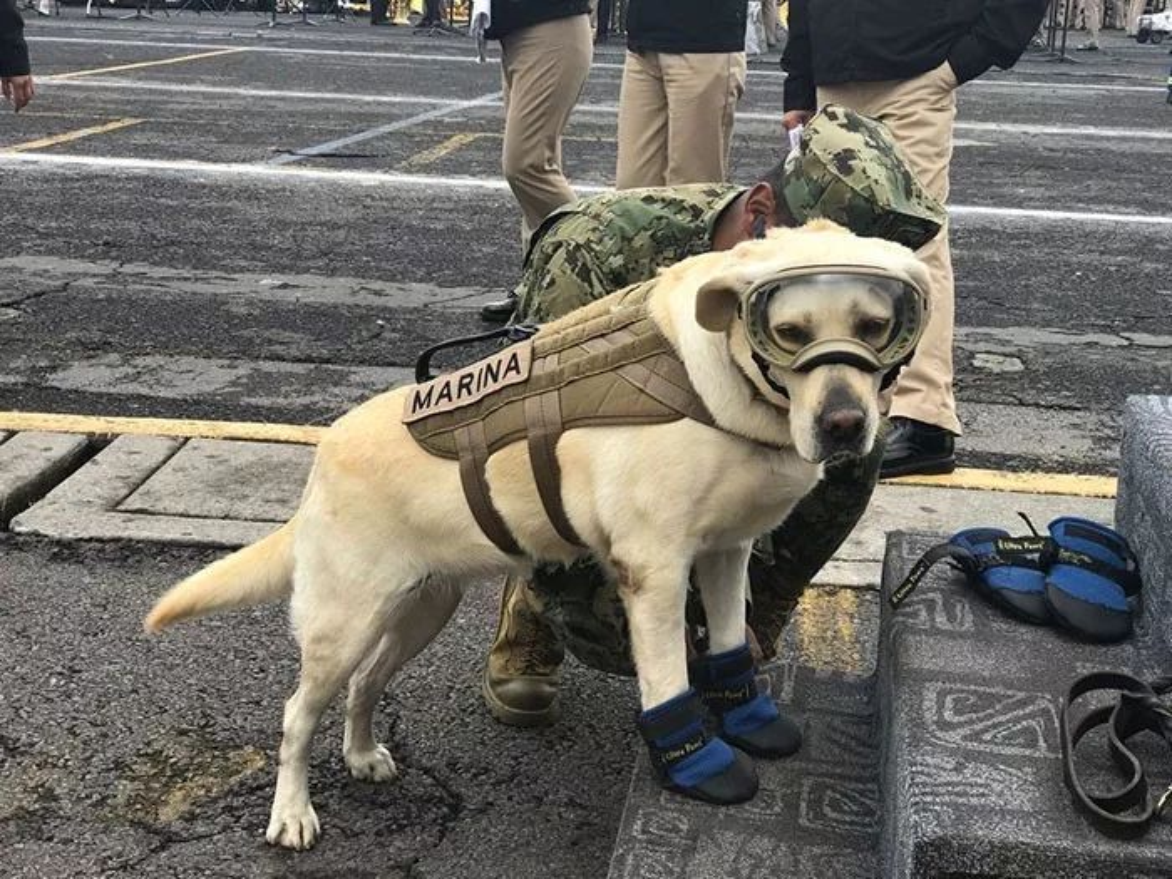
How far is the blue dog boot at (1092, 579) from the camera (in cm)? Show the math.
Edge pixels: (1091, 521), (1091, 641)
True span ≈ 22.4 cm
Apparent span = 641 - 521 = 120 px
Focal length ≈ 1480 px
Distance = focal length * true span / apparent span = 1480 * 22.4 / 120 = 276.3 cm
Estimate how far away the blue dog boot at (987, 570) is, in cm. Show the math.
Edge pixels: (889, 597), (1051, 615)
True span ≈ 31.1 cm
Apparent span = sqrt((1051 - 889)^2 + (615 - 597)^2) = 163 px
Distance = focal length * true span / apparent span = 1480 * 31.1 / 163 = 282.4 cm
